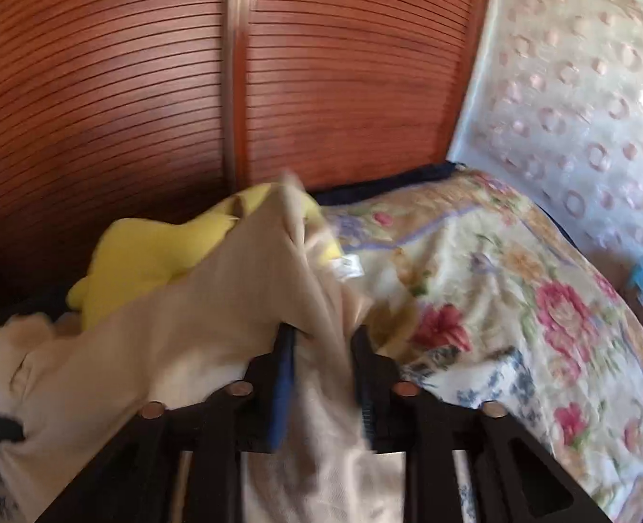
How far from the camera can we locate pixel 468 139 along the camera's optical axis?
64.75 inches

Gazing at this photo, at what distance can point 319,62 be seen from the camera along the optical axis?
0.614 meters

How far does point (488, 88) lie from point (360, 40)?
126.4 cm

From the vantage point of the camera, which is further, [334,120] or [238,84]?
[334,120]

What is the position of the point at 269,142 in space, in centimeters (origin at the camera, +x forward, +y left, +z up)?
(70.9, 12.8, 29.4)

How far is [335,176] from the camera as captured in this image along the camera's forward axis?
0.907 m

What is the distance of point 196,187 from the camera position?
27.12 inches

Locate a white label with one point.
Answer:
(348, 266)

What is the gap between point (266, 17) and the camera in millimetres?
472

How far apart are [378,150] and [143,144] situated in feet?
2.252

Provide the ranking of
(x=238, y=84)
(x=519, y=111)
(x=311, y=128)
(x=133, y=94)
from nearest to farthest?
(x=133, y=94), (x=238, y=84), (x=311, y=128), (x=519, y=111)

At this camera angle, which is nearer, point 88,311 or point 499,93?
point 88,311

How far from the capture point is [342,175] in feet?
3.009

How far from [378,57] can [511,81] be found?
1169mm

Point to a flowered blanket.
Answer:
(514, 296)

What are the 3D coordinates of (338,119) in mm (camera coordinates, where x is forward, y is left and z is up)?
(761, -45, 383)

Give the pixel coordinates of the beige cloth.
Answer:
(191, 315)

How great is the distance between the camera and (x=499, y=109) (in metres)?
1.388

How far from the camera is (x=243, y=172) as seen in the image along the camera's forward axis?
0.729 metres

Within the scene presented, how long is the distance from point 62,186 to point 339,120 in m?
0.712
